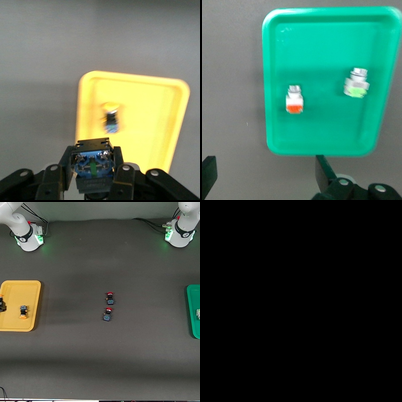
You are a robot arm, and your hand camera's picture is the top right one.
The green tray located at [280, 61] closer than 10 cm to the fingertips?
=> No.
